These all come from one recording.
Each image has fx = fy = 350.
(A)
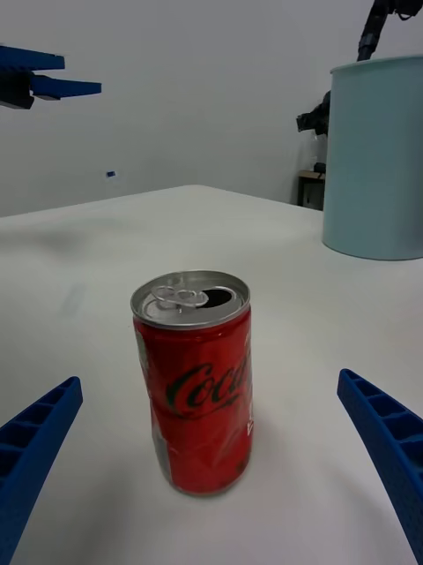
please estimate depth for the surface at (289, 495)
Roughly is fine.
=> About 17 cm.
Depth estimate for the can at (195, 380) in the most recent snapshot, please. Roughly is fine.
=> About 14 cm.
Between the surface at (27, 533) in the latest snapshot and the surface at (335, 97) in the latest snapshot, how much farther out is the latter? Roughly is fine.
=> About 26 cm.
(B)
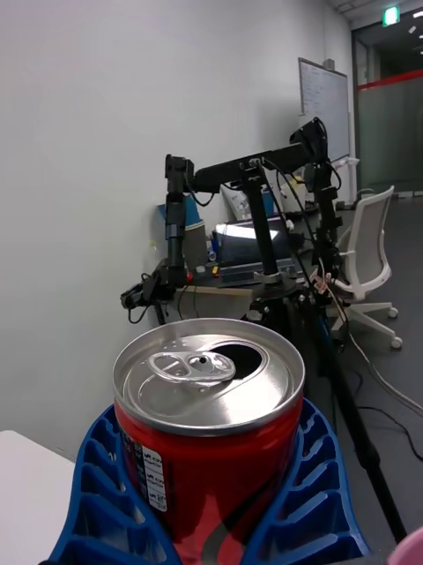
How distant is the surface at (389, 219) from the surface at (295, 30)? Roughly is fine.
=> About 276 cm.
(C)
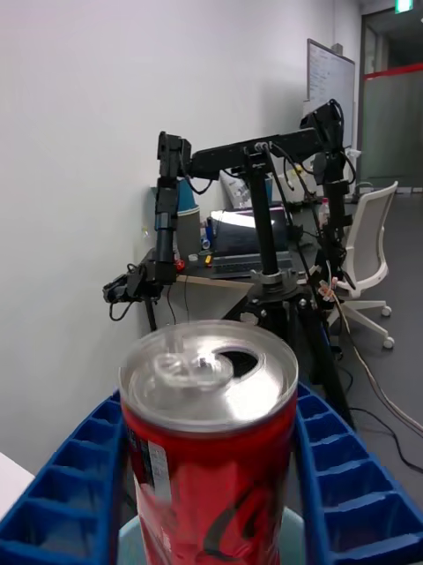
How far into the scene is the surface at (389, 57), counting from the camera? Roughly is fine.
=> About 557 cm.
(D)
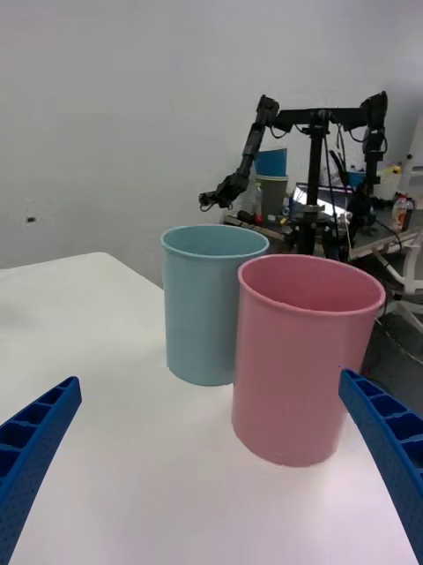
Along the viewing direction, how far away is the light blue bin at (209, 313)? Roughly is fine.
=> About 49 cm.
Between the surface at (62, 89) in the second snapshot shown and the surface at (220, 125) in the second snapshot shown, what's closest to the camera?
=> The surface at (62, 89) in the second snapshot shown.
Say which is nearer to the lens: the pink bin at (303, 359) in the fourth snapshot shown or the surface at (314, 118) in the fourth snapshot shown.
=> The pink bin at (303, 359) in the fourth snapshot shown.
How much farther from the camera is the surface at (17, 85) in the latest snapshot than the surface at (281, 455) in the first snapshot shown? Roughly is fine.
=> 102 cm.
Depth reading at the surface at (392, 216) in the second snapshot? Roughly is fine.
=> About 499 cm.
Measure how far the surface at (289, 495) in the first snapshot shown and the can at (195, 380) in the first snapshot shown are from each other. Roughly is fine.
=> About 9 cm.
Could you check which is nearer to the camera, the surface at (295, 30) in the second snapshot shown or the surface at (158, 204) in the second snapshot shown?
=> The surface at (158, 204) in the second snapshot shown.
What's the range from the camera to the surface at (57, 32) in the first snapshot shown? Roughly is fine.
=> About 111 cm.
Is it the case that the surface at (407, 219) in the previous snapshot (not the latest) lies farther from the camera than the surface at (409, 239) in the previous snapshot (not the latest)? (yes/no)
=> Yes.
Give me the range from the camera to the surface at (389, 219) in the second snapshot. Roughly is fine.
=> About 487 cm.
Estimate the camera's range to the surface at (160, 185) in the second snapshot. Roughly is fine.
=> About 184 cm.
